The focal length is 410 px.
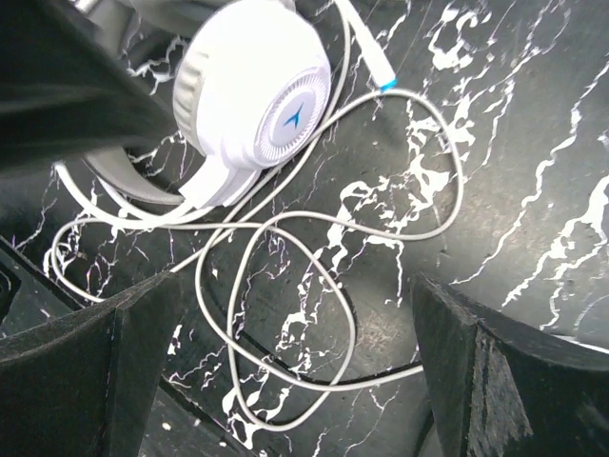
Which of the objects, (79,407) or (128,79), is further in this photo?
(128,79)

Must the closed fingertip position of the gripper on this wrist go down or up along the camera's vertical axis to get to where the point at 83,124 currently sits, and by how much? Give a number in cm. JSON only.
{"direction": "up", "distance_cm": 5.7}

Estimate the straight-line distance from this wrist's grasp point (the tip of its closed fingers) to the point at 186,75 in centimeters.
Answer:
13.7

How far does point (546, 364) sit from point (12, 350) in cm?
9.4

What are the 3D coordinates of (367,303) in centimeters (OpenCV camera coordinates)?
(4.5, 5.3, 28.9)

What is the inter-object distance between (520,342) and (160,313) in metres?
0.102

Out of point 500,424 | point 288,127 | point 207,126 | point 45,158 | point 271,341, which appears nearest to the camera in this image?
point 500,424

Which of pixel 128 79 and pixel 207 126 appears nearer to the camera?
pixel 128 79

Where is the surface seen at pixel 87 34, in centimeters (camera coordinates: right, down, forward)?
(-7.2, -6.4, 13.7)

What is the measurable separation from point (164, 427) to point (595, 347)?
321 millimetres

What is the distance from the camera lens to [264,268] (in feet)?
1.022

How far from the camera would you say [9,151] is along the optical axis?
0.454 ft

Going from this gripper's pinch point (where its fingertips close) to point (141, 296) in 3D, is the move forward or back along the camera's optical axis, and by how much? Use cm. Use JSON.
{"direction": "back", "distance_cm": 3.2}

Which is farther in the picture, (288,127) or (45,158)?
(288,127)

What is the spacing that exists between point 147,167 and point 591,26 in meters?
0.330

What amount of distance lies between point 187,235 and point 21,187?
178 mm

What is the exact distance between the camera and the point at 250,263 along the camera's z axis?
1.032 ft

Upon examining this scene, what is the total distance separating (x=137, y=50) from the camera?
1.135 ft

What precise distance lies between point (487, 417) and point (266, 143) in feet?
0.632

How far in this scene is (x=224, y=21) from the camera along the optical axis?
0.703 ft

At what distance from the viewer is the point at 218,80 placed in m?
0.216

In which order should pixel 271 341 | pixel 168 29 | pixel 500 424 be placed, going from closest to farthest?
pixel 500 424, pixel 271 341, pixel 168 29

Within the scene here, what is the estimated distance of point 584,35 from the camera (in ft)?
0.831

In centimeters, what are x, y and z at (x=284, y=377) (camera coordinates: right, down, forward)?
(-1.5, 11.0, 30.2)

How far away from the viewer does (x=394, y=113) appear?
286 mm

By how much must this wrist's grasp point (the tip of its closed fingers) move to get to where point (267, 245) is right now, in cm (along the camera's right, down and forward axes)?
(-2.3, -0.7, 16.2)

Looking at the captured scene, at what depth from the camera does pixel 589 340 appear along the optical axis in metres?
0.250
